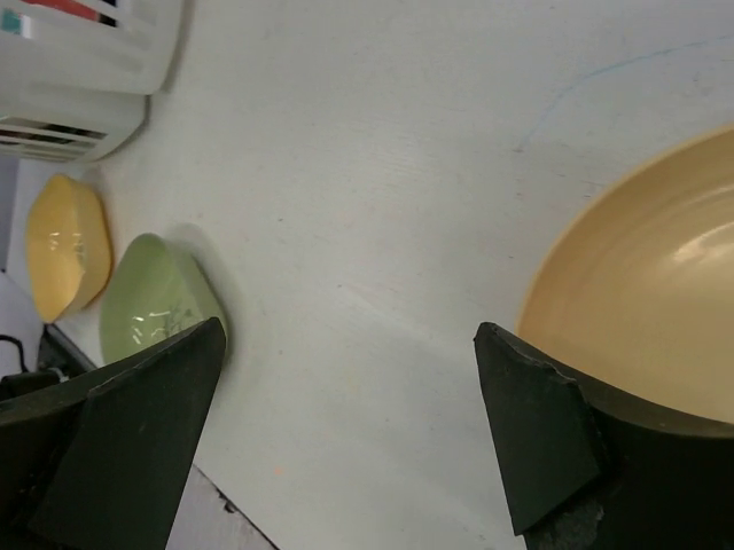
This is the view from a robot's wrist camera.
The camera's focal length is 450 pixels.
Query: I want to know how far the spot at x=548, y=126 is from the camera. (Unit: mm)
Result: 211 millimetres
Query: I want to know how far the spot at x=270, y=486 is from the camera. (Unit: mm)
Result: 325 millimetres
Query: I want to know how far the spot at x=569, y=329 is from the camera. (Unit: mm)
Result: 196 millimetres
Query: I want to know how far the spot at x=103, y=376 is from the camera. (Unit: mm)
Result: 95 millimetres
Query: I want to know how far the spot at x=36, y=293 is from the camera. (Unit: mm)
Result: 505 millimetres
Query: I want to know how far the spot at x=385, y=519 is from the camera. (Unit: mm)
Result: 265 millimetres
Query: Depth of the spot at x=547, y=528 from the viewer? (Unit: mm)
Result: 93 millimetres
